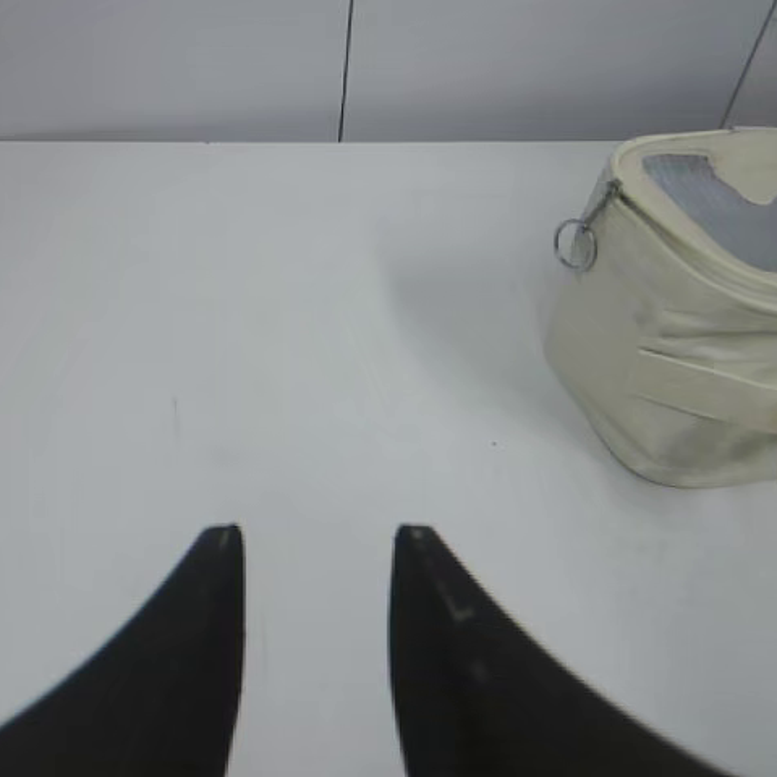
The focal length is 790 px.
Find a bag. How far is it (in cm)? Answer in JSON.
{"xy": [690, 324], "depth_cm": 38.0}
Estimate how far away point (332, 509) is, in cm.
42.7
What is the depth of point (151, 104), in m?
0.717
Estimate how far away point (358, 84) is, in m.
0.725
